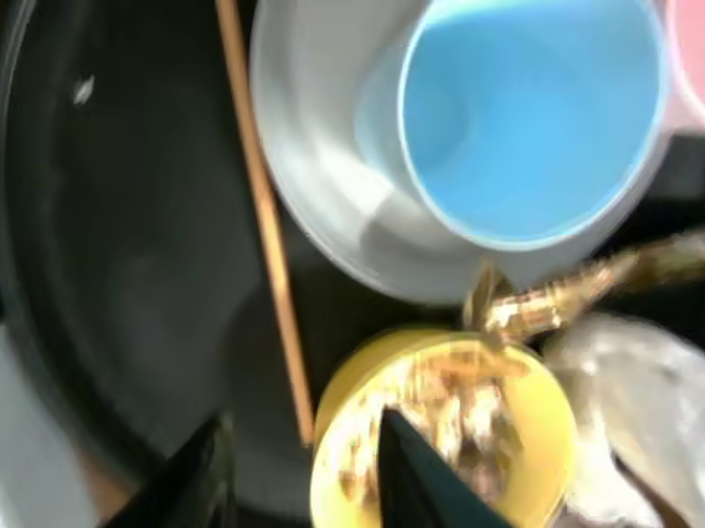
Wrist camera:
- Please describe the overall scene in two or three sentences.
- A blue cup sits on a silvery-grey dish, beside a thin wooden stick lying on a dark surface. Below them, a yellow container holds shiny gold and brown contents, with a crumpled gold wrapper and translucent plastic nearby. Part of a pink object is visible at the upper right, and the dark gripper fingers appear at the bottom edge.
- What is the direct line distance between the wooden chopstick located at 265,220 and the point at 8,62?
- 0.109 m
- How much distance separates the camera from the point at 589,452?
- 0.217 m
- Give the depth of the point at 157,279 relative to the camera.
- 0.199 m
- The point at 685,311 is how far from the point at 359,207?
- 0.197 m
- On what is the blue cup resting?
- A round, silvery-grey dish
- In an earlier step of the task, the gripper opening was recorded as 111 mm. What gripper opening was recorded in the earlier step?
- The recorded gripper opening was 111 mm.
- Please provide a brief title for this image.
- Assorted Containers on a Dark Surface
